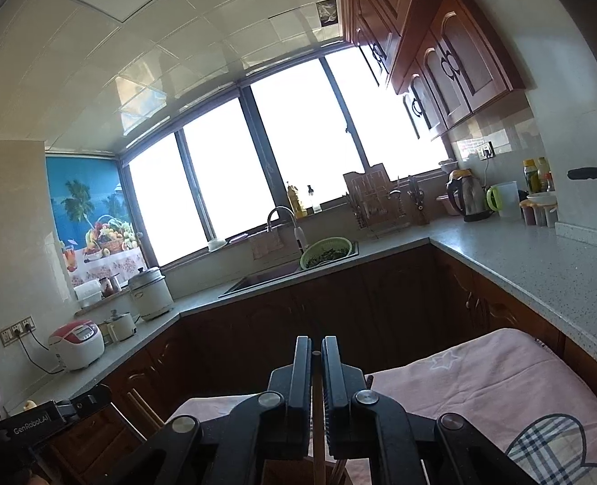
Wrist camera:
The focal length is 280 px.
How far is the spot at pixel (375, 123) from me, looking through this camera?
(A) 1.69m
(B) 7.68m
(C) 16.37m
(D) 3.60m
A
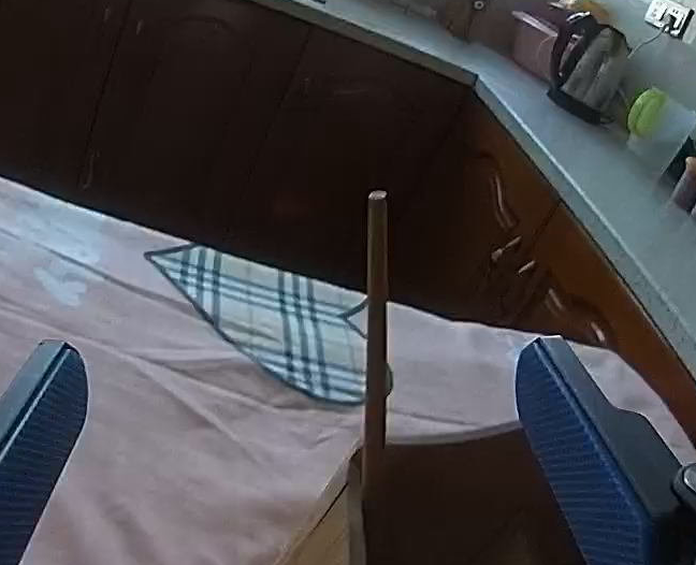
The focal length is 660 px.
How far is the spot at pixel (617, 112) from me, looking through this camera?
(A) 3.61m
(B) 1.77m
B
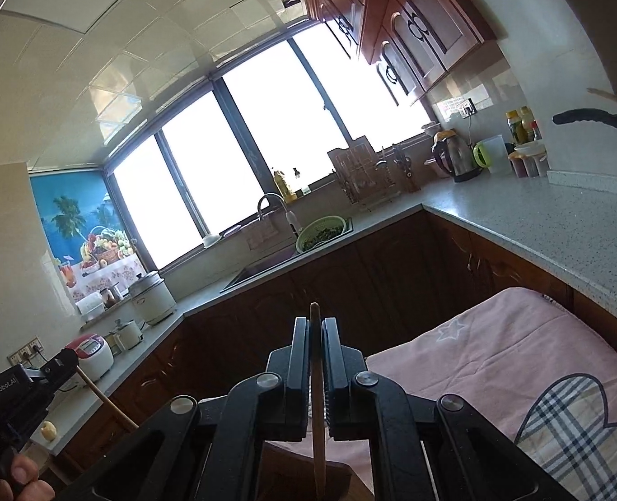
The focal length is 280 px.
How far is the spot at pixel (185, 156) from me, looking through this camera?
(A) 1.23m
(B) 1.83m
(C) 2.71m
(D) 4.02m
B
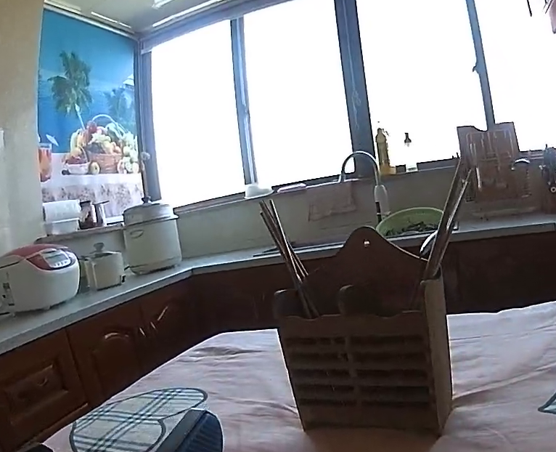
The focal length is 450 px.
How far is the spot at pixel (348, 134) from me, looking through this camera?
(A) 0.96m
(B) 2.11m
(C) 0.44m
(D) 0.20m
B
